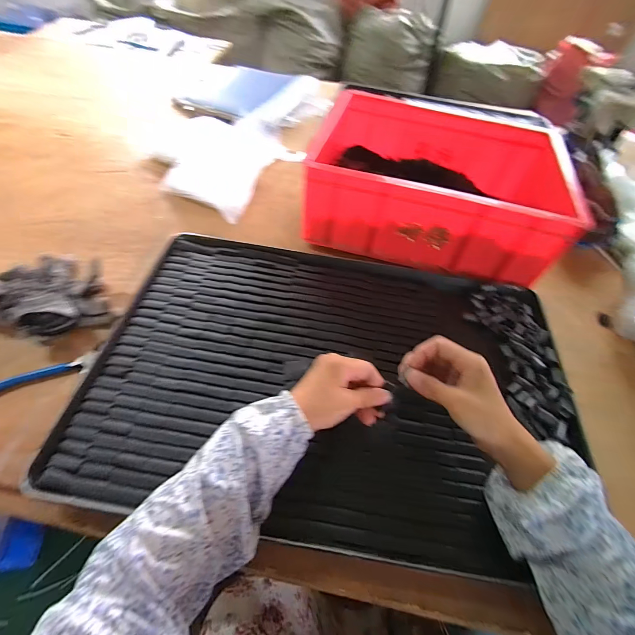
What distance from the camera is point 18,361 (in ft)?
1.462

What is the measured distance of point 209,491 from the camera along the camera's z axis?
296 millimetres

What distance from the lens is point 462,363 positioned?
352 millimetres

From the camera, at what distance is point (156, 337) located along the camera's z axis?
45.4 centimetres

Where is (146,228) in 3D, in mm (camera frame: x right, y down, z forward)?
(-300, -156, 608)

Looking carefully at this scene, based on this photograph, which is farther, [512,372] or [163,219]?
[163,219]

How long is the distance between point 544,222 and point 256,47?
2324 mm

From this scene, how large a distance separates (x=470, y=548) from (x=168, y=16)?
283.0cm

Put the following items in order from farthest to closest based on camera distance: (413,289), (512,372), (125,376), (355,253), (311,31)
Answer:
(311,31)
(355,253)
(413,289)
(512,372)
(125,376)

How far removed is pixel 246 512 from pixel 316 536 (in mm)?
86

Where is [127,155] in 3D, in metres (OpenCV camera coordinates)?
(-0.400, -0.342, 0.728)

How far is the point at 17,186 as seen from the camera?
657 millimetres

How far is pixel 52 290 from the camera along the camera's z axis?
0.465 m

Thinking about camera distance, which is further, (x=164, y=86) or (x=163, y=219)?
(x=164, y=86)

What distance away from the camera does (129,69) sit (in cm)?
111.5

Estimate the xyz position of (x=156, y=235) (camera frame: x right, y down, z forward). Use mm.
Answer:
(-280, -143, 602)

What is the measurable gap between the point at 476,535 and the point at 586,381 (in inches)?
13.21

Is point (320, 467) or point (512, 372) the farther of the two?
point (512, 372)

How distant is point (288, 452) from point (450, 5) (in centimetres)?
219.5

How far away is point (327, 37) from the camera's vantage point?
2.182 metres

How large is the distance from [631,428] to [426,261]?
1.178 ft

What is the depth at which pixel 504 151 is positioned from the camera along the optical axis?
0.659 meters

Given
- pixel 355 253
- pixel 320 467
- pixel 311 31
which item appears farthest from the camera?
pixel 311 31
